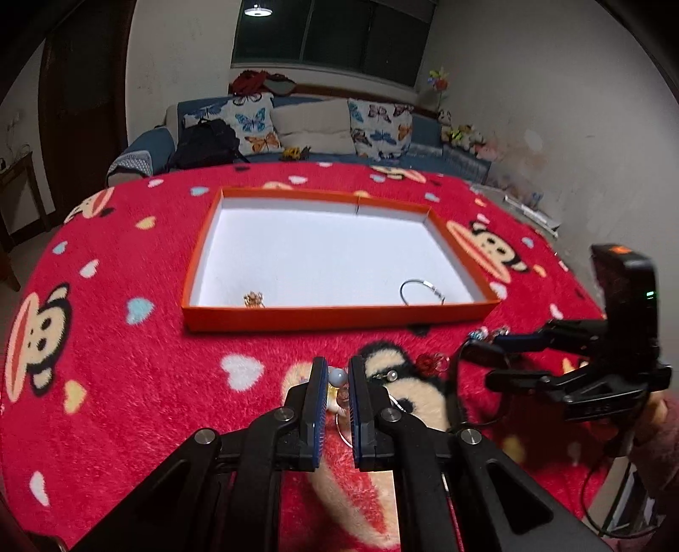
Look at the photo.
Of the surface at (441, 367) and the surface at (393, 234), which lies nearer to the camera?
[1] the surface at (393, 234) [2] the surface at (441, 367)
[2]
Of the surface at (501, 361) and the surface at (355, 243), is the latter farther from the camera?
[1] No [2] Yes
[2]
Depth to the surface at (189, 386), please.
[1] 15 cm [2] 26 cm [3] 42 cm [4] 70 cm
[1]
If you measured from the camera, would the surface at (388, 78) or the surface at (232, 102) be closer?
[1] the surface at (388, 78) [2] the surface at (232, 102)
[2]
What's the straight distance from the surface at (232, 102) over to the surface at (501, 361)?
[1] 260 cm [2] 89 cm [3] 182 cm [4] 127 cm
[3]
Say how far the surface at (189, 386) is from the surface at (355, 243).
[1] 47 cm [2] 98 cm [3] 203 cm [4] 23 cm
[4]
